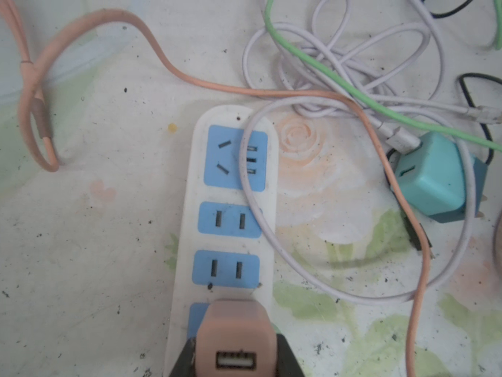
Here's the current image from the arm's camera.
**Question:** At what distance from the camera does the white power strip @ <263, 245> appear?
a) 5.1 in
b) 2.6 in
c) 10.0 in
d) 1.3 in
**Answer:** a

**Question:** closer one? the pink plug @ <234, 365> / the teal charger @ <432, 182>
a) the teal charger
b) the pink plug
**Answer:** b

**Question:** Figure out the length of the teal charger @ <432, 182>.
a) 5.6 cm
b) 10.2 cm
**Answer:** a

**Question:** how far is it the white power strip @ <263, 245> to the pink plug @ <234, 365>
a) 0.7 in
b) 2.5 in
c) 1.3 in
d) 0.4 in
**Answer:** b

